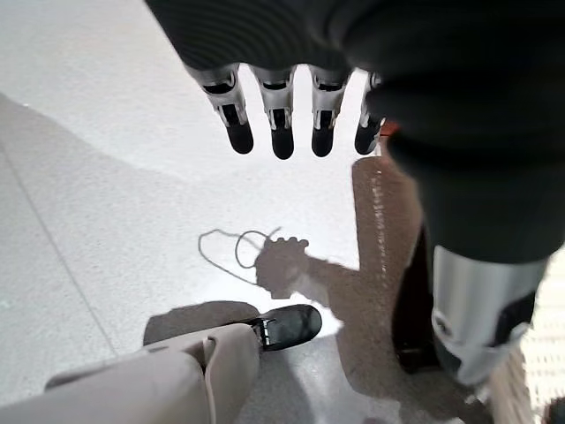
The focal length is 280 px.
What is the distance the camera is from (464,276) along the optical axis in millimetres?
77

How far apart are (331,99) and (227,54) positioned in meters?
0.090

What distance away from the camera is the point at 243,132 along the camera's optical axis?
0.158 m

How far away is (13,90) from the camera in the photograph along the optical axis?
0.547 m

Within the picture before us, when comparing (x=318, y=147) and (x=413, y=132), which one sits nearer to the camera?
(x=413, y=132)

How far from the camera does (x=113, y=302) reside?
0.468 m

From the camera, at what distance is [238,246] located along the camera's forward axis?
1.697 feet

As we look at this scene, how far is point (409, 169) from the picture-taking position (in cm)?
7.1

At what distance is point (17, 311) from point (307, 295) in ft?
1.582

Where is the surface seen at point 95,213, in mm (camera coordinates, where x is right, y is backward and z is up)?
(-349, -503, 27)

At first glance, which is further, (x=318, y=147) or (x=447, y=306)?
(x=318, y=147)

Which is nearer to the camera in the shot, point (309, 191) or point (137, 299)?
point (137, 299)

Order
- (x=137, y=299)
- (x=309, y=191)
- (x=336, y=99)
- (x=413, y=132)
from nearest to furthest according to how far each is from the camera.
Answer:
(x=413, y=132)
(x=336, y=99)
(x=137, y=299)
(x=309, y=191)

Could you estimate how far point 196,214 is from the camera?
0.523 metres

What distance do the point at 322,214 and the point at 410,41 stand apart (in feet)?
1.620

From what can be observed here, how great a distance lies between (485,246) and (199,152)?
0.557 metres

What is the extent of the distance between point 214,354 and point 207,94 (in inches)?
7.63

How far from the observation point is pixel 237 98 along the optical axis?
0.448 feet

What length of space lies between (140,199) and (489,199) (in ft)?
1.835

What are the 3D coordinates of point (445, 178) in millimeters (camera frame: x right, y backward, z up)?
(36, -64, 11)

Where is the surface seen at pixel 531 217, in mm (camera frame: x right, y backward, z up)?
(53, -61, 2)

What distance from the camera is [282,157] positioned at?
19.2 centimetres

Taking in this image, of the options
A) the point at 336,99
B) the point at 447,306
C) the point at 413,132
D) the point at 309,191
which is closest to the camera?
the point at 413,132
